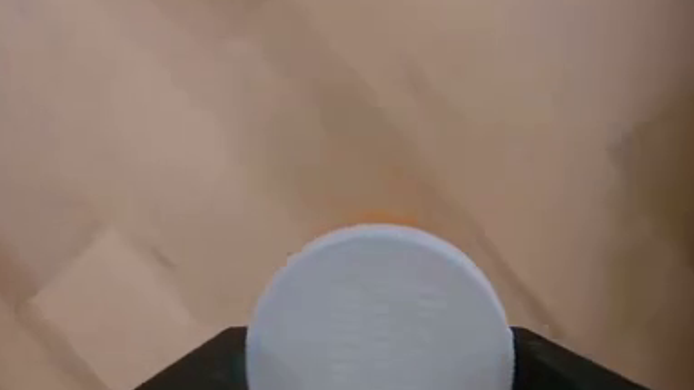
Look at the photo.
Please tell me the depth of the spot at (x=138, y=200) as seen from the camera. [cm] Leave out the unit. 19.1
Given the spot at (x=484, y=325) and the spot at (x=104, y=37), return the one farther from the camera. spot at (x=104, y=37)
does the spot at (x=60, y=312) sit further than 30 cm away from the lens
Answer yes or no. No
How far does the spot at (x=69, y=352) lie from the point of view of this shot, in cm? Leave out the unit. 19.5
Say the depth of the spot at (x=298, y=325). [cm] Leave out the unit. 9.2
Looking at this photo, what's the depth of the spot at (x=215, y=40), in cm? Leave out the unit. 18.7
